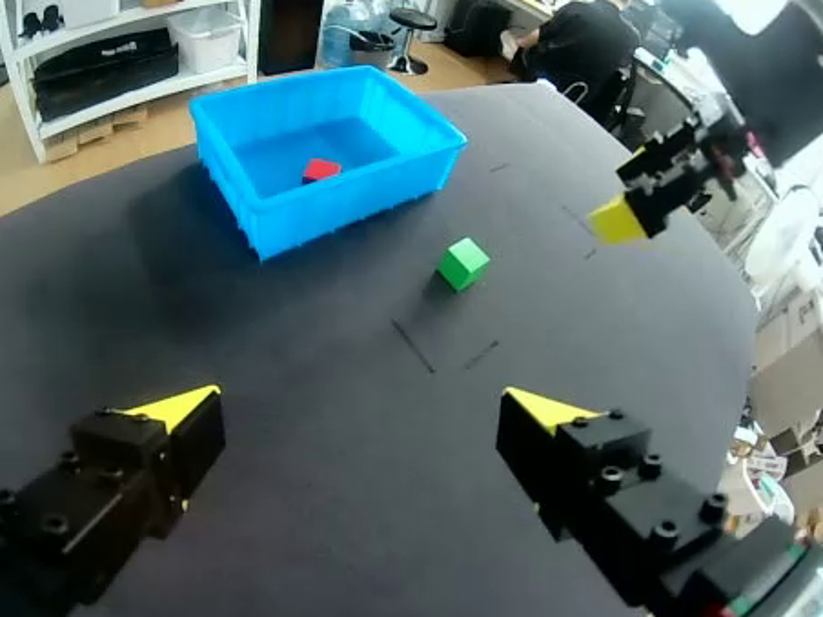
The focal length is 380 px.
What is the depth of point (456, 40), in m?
2.522
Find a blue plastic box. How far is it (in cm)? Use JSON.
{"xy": [352, 117], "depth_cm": 46.2}
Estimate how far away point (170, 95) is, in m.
1.653
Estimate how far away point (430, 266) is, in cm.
34.2
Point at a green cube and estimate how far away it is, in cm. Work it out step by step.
Position in the image: (461, 264)
Opposite edges: (446, 280), (478, 248)
Size in the image = √((478 − 446)² + (280 − 248)²) = 45 px
True size ≈ 4.0 cm
Distance from the camera = focal length × true size / size in the image = 380 × 4.0 / 45 = 33.8 cm
